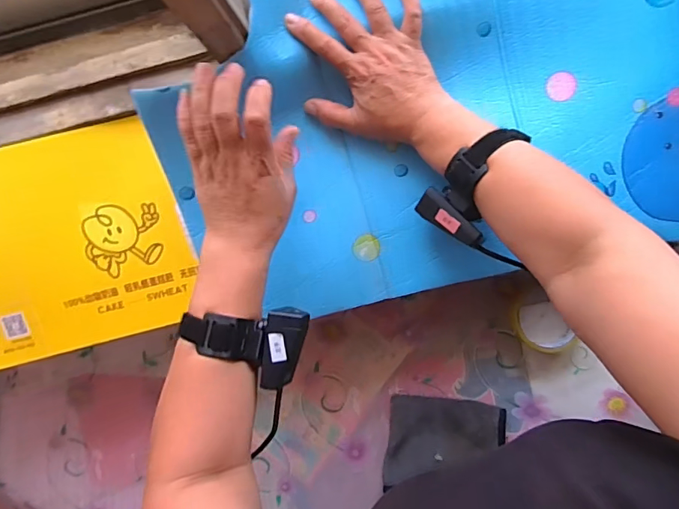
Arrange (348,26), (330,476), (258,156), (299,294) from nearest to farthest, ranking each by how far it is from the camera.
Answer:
(258,156)
(348,26)
(299,294)
(330,476)

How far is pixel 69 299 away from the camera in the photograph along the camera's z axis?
1.733ft

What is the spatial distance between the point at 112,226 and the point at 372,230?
0.887 feet

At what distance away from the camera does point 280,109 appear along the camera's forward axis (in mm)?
483

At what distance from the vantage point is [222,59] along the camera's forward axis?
436 millimetres

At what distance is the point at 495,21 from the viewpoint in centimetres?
44.8

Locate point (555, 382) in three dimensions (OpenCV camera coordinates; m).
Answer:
(0.279, 0.164, 0.569)

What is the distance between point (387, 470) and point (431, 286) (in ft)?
0.88

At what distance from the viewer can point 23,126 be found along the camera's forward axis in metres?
0.52

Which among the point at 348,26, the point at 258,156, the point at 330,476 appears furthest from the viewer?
the point at 330,476

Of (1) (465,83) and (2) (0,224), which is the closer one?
(1) (465,83)

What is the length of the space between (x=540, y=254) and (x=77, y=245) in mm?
456

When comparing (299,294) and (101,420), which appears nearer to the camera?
(299,294)

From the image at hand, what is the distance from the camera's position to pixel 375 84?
44.3 cm

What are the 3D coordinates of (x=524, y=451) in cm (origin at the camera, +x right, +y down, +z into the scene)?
(13.5, 14.3, 32.3)

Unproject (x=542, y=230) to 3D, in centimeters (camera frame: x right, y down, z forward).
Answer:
(15.7, -1.9, 34.6)

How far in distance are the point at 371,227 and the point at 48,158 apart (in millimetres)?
329

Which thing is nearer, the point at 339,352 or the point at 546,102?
the point at 546,102

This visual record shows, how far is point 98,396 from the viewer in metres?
0.69

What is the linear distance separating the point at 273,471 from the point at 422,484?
1.087 feet

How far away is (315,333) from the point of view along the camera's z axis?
24.99 inches

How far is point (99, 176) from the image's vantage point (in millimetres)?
520

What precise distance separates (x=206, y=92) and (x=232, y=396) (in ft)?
0.82
